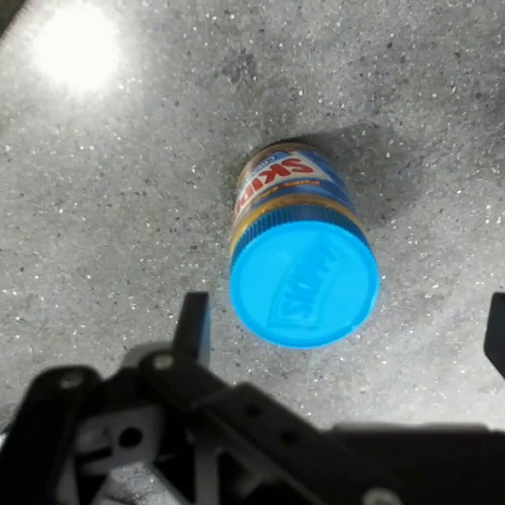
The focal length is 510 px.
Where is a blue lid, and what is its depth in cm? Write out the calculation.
Location: (304, 265)
Opposite edges: (230, 277), (378, 277)
Apparent size = 378 − 230 = 148 px
True size ≈ 7.0 cm
Distance = focal length × true size ÷ apparent size = 510 × 7.0 ÷ 148 = 24.1 cm
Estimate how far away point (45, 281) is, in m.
0.394
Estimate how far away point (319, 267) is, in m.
0.238
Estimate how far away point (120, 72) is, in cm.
32.3
